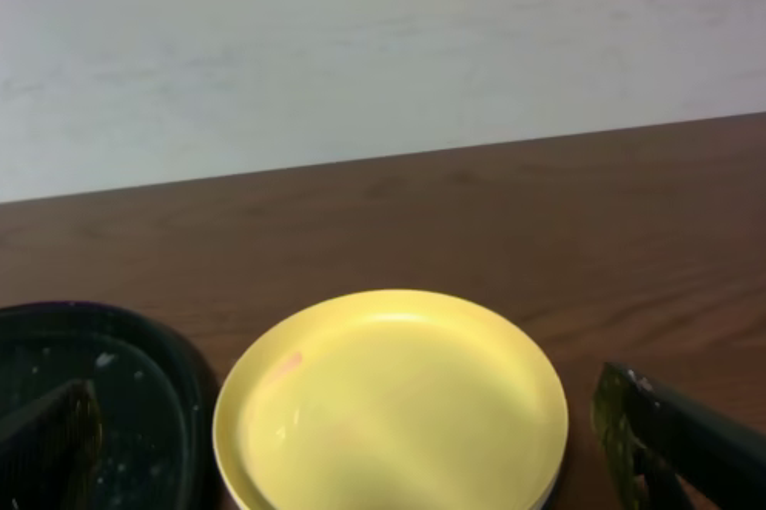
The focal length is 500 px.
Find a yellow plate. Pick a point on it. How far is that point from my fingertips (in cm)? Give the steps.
Where the fingertips would meet: pixel (330, 414), depth ≈ 9.5 cm
Yellow plate: pixel (392, 401), depth ≈ 29.2 cm
Ahead = object depth - fingertip depth = 29.2 - 9.5 = 19.7 cm
Right of the fingertips ≈ 3.6 cm
Down from the fingertips ≈ 6.5 cm
Total distance = sqrt(ahead^2 + right^2 + down^2) = sqrt(19.7^2 + 3.6^2 + 6.5^2) = 21.1 cm
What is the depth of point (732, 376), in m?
0.282
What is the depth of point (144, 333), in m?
0.363
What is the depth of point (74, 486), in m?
0.088
